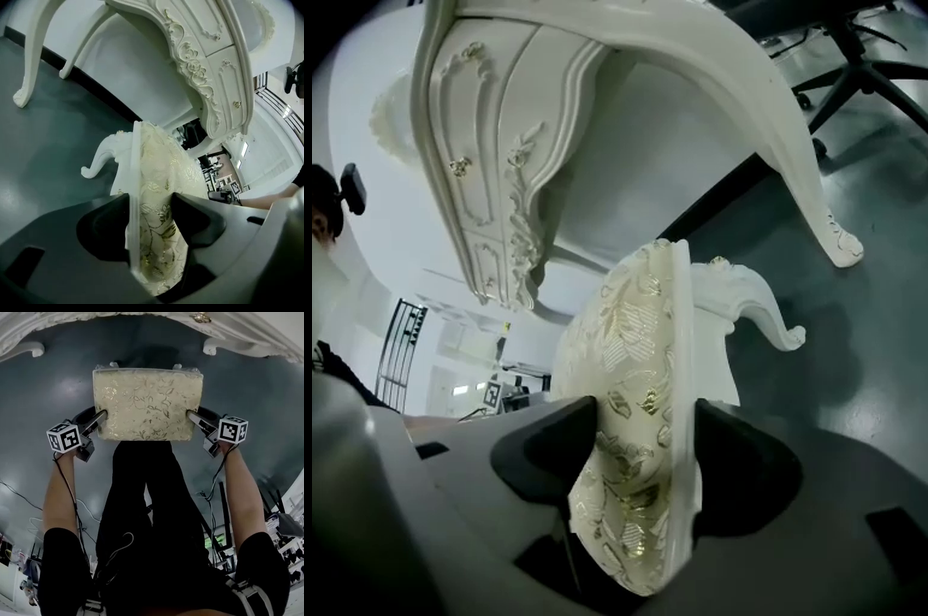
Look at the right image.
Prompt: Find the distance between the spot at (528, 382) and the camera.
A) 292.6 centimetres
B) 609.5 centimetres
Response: A

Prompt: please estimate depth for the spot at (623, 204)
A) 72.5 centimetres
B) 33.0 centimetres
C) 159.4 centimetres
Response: A

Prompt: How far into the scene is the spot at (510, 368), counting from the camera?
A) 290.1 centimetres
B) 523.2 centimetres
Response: A

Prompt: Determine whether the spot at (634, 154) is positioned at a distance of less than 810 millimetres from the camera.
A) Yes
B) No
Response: A

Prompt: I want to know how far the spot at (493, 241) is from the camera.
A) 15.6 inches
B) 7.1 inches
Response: A

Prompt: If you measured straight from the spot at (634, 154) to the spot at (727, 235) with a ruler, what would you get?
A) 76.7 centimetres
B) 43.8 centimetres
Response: B

